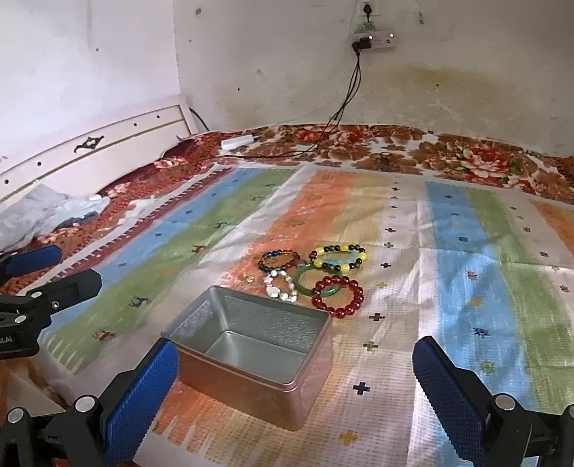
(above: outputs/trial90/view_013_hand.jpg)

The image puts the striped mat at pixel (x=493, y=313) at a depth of 12.5 in.
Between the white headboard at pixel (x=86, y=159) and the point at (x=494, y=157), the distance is 59.5 in.
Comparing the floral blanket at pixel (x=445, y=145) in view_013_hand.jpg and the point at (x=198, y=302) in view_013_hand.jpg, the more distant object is the floral blanket at pixel (x=445, y=145) in view_013_hand.jpg.
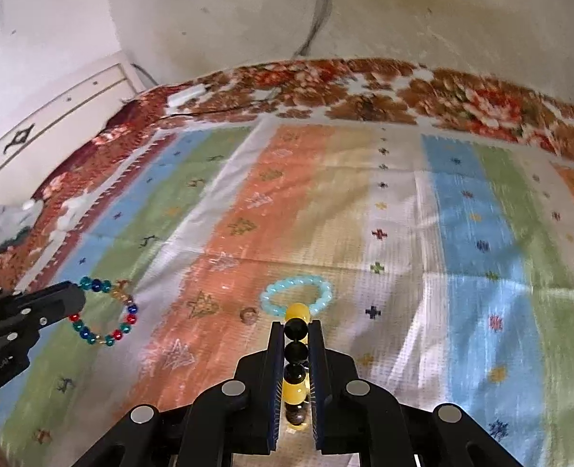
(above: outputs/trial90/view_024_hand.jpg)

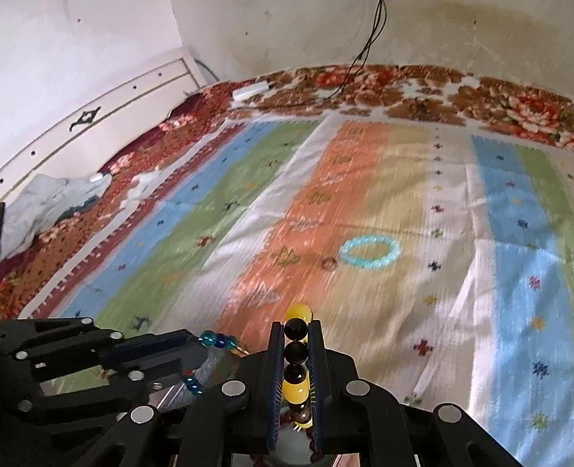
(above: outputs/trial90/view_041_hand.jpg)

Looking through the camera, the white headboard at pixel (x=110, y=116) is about 36.1 in away.
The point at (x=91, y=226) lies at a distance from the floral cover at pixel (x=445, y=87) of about 41.9 in.
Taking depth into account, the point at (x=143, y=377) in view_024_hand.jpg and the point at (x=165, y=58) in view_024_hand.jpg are 48.6 in apart.
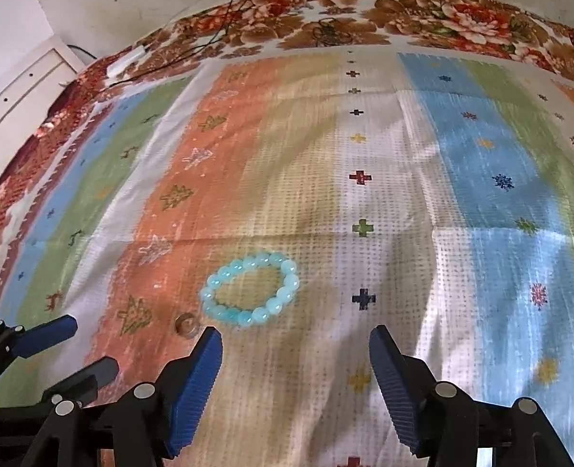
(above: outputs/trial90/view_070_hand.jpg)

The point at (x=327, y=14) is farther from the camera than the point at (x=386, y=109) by 9.9 in.
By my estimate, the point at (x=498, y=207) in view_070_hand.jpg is 8.2 in from the camera.
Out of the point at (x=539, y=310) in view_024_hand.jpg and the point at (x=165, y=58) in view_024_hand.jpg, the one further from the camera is the point at (x=165, y=58) in view_024_hand.jpg.
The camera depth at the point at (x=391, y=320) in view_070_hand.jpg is 7.1 in.
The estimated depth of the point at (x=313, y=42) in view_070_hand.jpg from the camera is 20.3 in.
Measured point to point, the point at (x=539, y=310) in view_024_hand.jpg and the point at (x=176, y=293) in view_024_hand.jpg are 17.7 in apart.
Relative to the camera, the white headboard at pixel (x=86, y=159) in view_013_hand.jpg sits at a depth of 36.9 in.
